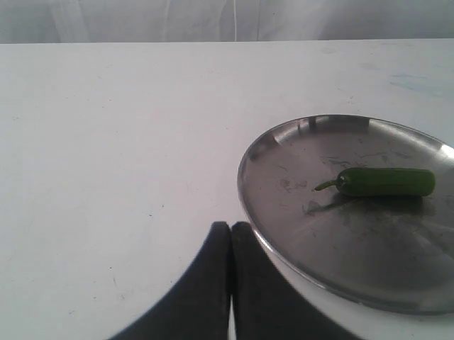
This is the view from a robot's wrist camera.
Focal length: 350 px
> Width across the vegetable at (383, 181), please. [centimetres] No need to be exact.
Something like 3 cm.
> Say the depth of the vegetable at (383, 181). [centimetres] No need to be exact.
Close to 33 cm.
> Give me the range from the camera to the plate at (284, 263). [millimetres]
279 mm, roughly.
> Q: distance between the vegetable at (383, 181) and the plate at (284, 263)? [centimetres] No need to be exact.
Best guess: 13 cm.
